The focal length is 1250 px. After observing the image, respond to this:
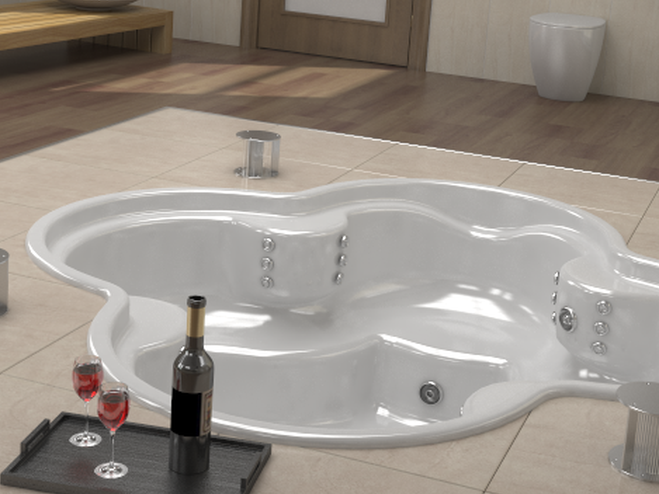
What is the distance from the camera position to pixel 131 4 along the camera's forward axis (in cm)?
646

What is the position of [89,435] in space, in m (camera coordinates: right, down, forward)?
(-0.43, 0.33, 2.27)

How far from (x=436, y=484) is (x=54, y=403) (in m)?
0.75

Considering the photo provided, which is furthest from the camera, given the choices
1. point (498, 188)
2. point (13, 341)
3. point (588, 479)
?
point (498, 188)

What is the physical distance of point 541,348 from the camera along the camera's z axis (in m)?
3.89

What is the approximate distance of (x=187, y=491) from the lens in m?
2.11

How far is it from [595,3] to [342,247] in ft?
9.06

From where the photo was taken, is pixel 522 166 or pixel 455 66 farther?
pixel 455 66

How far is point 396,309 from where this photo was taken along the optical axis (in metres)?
4.13

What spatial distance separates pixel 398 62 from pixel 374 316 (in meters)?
2.70

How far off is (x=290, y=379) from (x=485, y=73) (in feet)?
9.79

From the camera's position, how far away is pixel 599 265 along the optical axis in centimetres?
362

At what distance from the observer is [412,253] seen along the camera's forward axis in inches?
164

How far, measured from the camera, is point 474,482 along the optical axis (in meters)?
2.23

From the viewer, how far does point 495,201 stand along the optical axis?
412 centimetres

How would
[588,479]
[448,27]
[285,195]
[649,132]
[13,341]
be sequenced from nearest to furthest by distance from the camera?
[588,479], [13,341], [285,195], [649,132], [448,27]

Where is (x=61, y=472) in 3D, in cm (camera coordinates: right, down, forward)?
(-45, 38, 215)

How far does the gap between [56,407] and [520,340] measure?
1.92m

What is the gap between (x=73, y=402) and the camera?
2.43 metres

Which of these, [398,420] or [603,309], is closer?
[603,309]

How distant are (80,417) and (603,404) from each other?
1.05m

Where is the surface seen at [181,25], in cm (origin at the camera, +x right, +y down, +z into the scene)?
(-82, -123, 687)
